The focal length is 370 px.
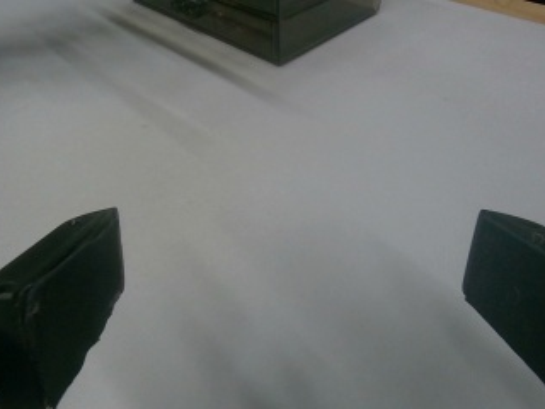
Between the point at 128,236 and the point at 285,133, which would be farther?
the point at 285,133

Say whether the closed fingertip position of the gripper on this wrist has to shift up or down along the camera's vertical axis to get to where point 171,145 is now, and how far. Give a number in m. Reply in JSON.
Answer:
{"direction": "up", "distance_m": 0.044}

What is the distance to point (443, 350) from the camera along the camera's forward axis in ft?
0.474

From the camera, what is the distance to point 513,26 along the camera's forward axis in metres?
0.317

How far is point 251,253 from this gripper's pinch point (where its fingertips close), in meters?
0.068

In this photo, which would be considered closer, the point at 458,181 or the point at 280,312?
the point at 280,312

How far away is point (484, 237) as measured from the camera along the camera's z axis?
8.4 centimetres

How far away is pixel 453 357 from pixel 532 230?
85mm

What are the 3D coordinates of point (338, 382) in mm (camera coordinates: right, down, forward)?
(24, 66, 138)

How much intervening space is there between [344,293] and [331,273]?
0.037ft

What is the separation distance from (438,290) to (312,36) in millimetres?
224

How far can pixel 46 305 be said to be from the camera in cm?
5.9

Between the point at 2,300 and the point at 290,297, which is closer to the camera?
the point at 2,300

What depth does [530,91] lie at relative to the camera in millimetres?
256

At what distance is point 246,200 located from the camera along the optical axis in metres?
0.200

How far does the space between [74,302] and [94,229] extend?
1.5cm

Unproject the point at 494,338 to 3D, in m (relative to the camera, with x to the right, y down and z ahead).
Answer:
(0.086, 0.052, 0.147)

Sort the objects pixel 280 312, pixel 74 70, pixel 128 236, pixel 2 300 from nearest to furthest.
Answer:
pixel 2 300 → pixel 280 312 → pixel 128 236 → pixel 74 70

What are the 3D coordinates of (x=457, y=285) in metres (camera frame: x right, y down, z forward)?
(0.079, 0.035, 0.162)

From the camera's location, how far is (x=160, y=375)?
141 millimetres

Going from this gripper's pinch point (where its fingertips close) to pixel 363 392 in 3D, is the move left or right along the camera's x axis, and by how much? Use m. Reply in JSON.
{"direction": "right", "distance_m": 0.029}

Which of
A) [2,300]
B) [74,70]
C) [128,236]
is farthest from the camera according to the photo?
[74,70]

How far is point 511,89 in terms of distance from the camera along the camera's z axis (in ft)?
0.849

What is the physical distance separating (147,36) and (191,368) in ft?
1.018

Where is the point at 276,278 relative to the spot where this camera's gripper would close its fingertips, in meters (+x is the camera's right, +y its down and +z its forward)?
(-0.002, 0.027, 0.055)

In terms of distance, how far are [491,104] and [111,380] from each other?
0.880ft

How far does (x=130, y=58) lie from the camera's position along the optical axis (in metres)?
0.314
